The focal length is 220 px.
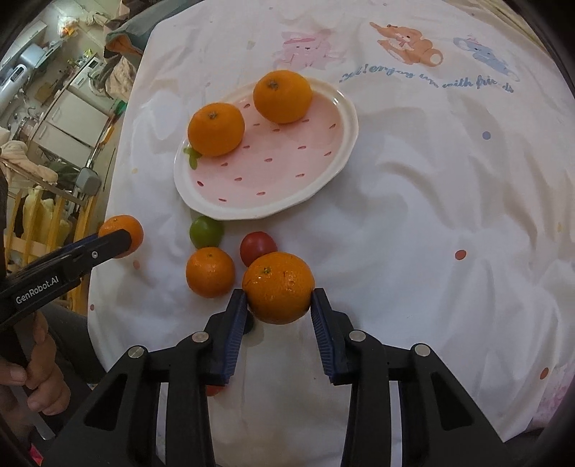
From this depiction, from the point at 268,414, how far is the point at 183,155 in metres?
0.271

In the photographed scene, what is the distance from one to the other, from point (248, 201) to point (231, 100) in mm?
152

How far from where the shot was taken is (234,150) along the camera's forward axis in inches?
9.15

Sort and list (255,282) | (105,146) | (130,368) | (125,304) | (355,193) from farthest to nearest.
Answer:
(105,146) → (125,304) → (355,193) → (255,282) → (130,368)

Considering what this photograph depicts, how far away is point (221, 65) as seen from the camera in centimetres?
27.9

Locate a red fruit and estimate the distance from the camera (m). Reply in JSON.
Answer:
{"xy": [257, 246], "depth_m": 0.169}

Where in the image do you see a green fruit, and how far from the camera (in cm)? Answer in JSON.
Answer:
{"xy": [205, 231], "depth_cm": 18.8}

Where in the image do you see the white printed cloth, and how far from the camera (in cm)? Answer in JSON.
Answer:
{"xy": [449, 200], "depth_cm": 14.1}

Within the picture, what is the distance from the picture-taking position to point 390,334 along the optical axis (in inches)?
4.81

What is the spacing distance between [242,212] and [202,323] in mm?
105

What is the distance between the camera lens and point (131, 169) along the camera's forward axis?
245mm

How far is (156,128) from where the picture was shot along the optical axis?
26.8cm

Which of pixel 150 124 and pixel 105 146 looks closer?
pixel 150 124

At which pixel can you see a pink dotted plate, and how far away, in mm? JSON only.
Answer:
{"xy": [344, 136], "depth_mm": 175}

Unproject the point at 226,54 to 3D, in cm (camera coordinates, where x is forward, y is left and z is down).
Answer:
(28.7, 9.3, -33.4)

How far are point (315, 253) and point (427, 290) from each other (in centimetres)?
9.1

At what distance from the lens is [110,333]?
0.204m

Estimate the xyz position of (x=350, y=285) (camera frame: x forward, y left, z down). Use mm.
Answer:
(149, -51, 33)

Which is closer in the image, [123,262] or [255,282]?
[255,282]

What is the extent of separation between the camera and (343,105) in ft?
0.600

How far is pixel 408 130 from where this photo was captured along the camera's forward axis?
0.162 metres
